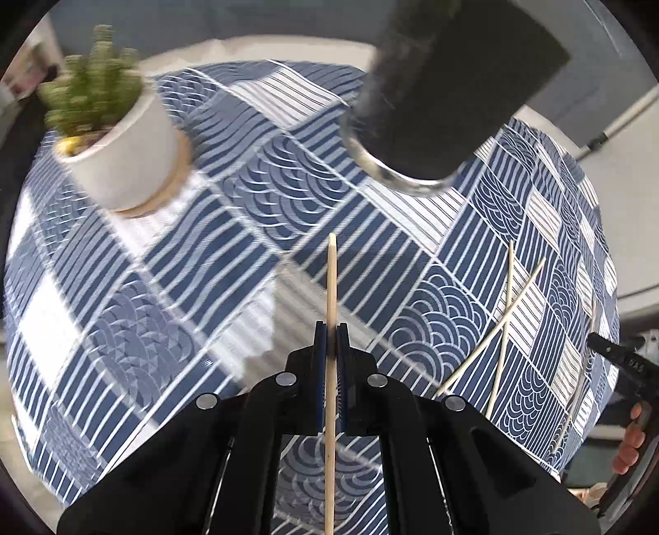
Distance of the pale wooden chopstick at pixel (332, 280) from camera < 30 cm?
(A) Yes (B) No

A

Distance of the green plant at pixel (124, 157) from camera < 6 cm?
(A) Yes (B) No

B

Distance of the spot at (449, 217) from camera < 10 cm?
(A) No (B) Yes

A

Distance of the black utensil holder at pixel (445, 82) from camera < 21 cm?
(A) No (B) Yes

B

Distance of the spot at (178, 305) from camera < 6 cm?
(A) No (B) Yes

A

Distance of the spot at (392, 185) from camera < 10 cm?
(A) Yes (B) No

B

